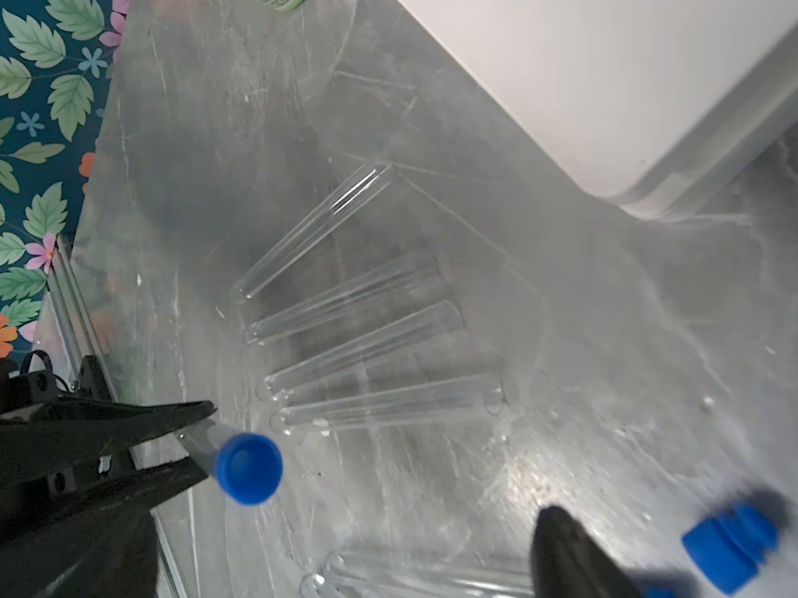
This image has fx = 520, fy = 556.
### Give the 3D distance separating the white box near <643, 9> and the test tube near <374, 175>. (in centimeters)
~15.0 centimetres

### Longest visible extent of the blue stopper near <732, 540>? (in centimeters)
~2.2 centimetres

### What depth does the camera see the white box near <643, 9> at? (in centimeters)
~12.8 centimetres

